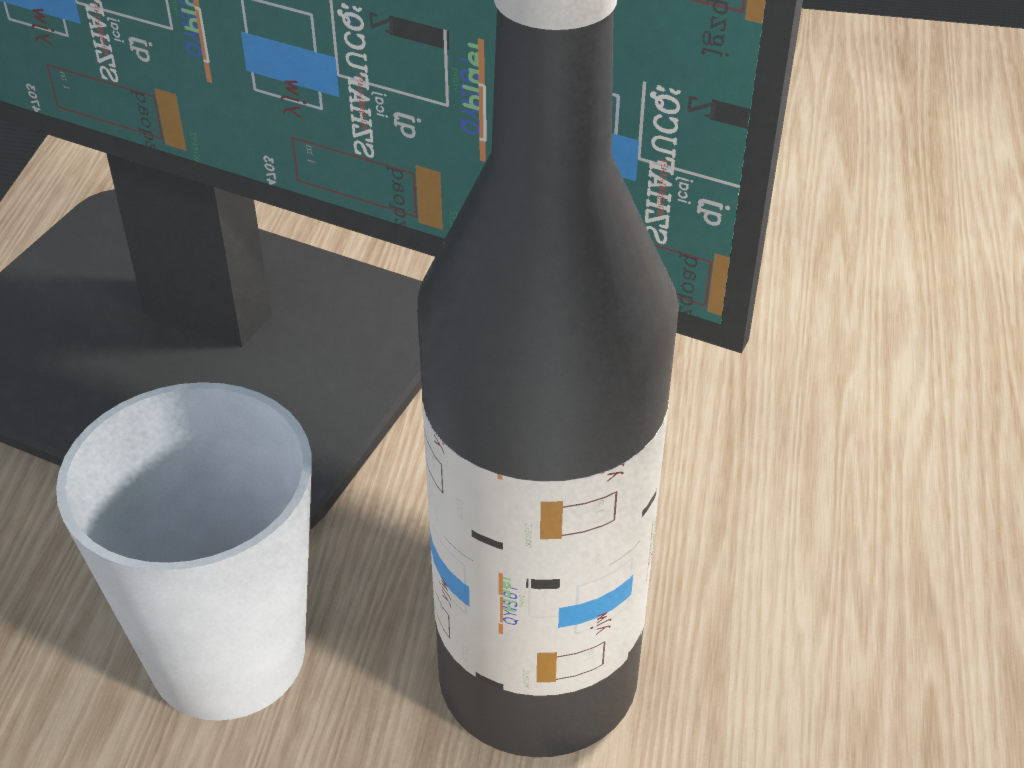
Relative to the camera, the cup at [189, 507] sits at a depth of 54.0 centimeters.
Relative to the camera, the point at [120, 208] sits at a depth of 63.7 centimeters.
Relative to the camera, the point at [878, 674] sits at a depth of 54.9 centimeters.
Relative to the camera, the point at [483, 751] sits at a depth of 52.5 centimeters.
Relative to the camera, the point at [527, 460] sits at a depth of 41.3 centimeters.
Relative to the camera, the point at [152, 379] sits at a depth of 64.8 centimeters.
